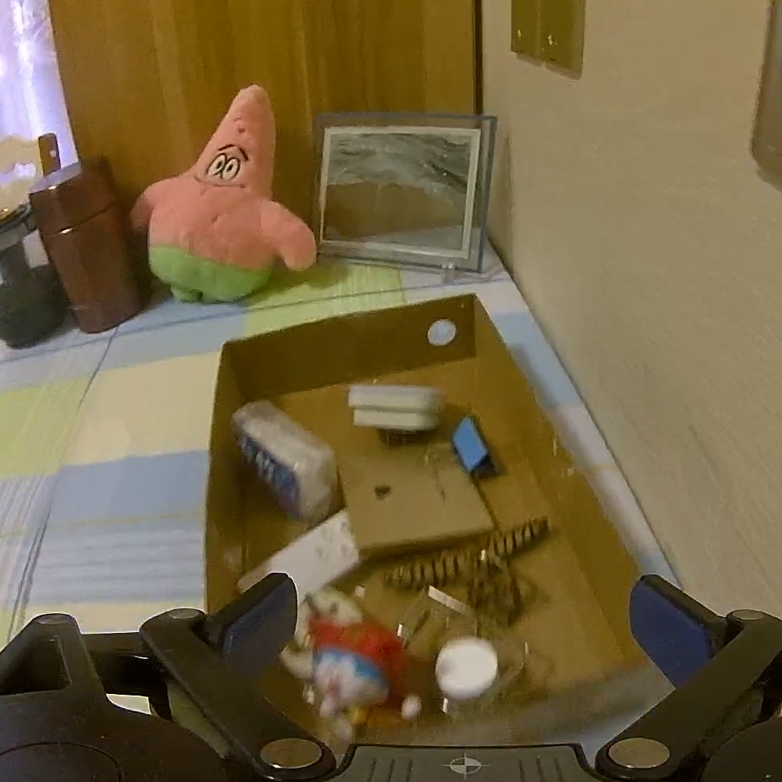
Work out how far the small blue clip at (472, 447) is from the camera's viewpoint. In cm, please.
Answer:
40.6 centimeters
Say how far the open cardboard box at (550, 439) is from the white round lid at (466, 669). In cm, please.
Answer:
15.4 centimeters
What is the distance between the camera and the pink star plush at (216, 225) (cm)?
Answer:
54.9 centimeters
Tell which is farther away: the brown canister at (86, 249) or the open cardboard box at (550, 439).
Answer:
The brown canister
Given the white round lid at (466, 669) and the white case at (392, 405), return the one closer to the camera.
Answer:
The white round lid
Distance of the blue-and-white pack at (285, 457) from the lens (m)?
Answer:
0.359 meters
